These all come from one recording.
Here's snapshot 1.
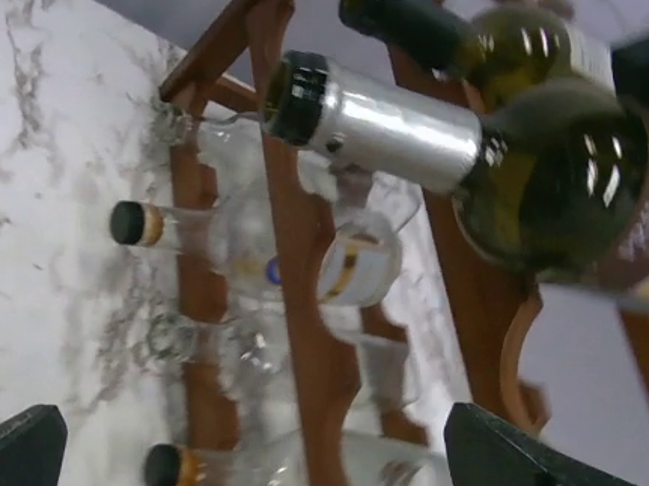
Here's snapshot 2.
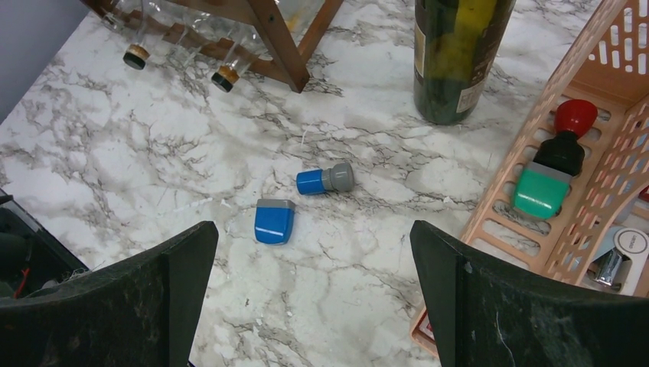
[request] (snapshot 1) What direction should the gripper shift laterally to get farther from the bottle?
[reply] left
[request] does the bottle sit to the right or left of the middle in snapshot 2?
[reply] right
